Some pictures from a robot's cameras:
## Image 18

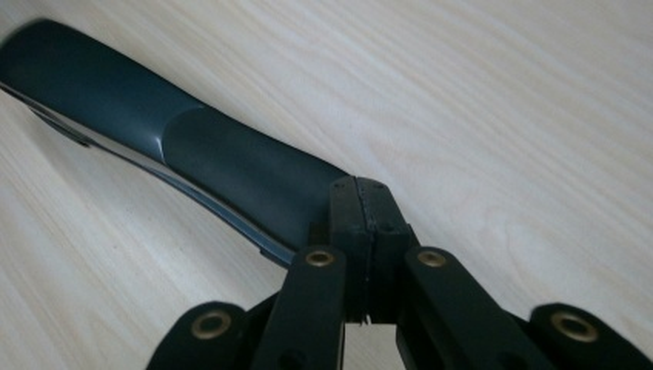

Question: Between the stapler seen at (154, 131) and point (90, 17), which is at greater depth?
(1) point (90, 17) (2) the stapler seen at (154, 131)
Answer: (1)

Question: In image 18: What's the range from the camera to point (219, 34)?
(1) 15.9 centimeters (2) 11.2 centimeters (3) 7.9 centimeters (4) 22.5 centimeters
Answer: (4)

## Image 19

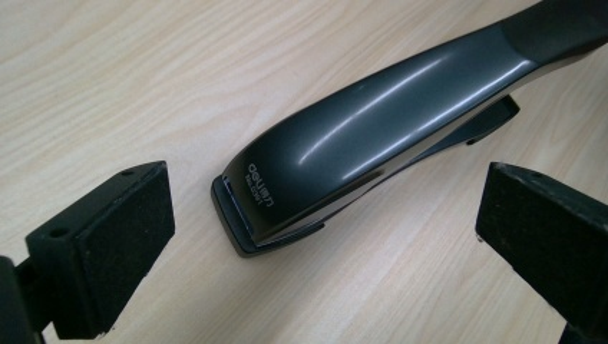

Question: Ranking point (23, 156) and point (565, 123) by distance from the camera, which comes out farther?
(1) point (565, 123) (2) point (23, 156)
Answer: (1)

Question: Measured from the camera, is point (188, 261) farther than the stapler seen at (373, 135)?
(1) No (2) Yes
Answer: (2)

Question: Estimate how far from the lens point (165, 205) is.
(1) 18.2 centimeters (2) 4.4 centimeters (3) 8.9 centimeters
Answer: (3)

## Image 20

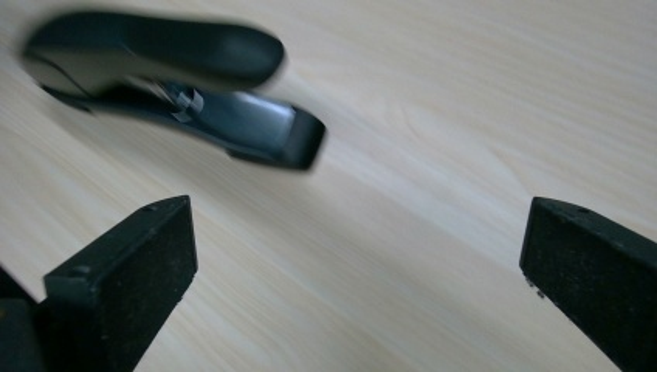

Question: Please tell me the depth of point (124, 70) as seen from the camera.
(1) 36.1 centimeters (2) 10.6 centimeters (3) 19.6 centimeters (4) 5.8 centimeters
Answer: (3)

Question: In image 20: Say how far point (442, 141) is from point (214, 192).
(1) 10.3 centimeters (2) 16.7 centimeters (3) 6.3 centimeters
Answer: (2)

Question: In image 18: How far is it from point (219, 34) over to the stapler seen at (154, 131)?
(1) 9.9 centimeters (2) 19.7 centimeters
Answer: (1)

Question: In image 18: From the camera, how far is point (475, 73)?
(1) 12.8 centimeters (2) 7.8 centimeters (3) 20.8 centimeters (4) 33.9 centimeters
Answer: (3)

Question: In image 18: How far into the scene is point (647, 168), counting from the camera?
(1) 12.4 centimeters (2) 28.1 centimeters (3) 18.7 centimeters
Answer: (3)

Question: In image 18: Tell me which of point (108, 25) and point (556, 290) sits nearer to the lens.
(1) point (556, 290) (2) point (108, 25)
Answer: (1)

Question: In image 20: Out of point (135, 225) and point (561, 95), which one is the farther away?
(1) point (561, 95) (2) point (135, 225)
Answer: (1)

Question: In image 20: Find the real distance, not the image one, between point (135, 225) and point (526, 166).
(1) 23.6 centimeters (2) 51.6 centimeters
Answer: (1)

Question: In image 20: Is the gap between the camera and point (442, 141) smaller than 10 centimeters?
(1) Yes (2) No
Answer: (2)

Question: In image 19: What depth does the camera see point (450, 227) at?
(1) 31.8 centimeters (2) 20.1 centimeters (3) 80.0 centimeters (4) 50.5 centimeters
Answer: (2)

